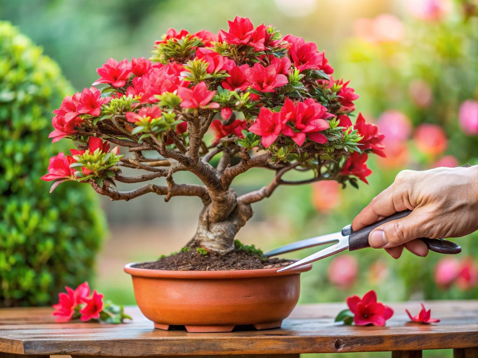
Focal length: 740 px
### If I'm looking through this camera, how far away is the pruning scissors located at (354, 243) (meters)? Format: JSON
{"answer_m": 0.80}

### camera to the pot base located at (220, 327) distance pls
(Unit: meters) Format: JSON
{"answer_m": 0.78}

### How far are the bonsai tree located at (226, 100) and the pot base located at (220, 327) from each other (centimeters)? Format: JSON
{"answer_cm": 24}

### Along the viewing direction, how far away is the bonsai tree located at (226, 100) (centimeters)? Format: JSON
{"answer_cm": 73}

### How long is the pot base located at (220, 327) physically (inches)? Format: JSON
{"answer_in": 5}

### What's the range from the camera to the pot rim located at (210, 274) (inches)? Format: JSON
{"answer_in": 30}

